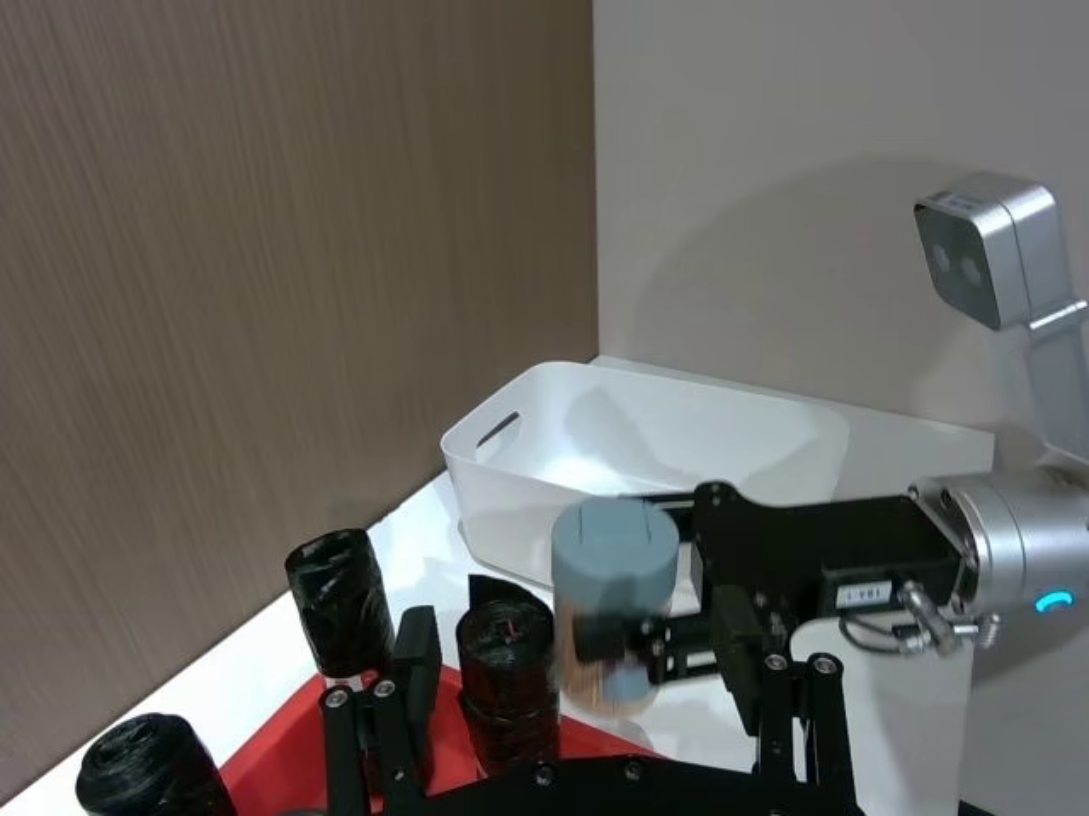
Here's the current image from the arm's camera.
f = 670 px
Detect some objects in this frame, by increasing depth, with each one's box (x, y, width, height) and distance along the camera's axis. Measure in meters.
- black wrapped cylinder: [75, 714, 162, 102], 0.264 m
- black wrapped cylinder: [456, 576, 104, 199], 0.295 m
- black wrapped cylinder: [284, 529, 109, 149], 0.348 m
- red mat: [221, 666, 427, 150], 0.373 m
- white plastic bin: [441, 362, 408, 223], 0.699 m

